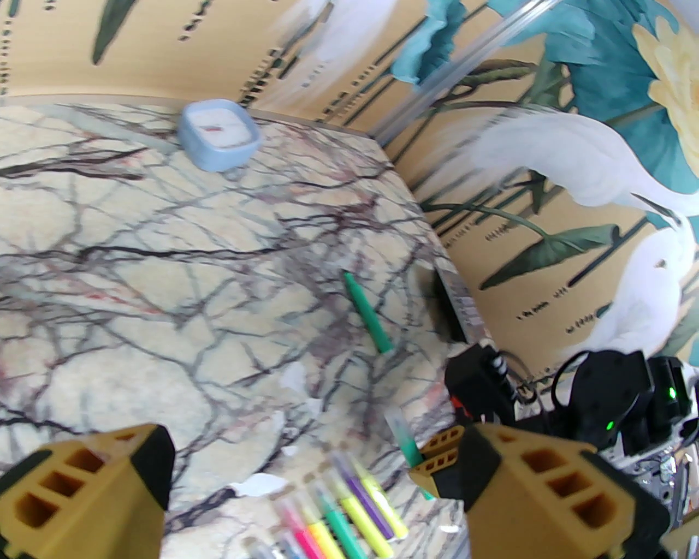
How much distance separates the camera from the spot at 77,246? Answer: 25.9 cm.
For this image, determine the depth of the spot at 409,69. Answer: 65.5 cm.
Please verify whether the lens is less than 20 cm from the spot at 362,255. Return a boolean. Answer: False
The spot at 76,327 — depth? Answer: 22.9 cm.
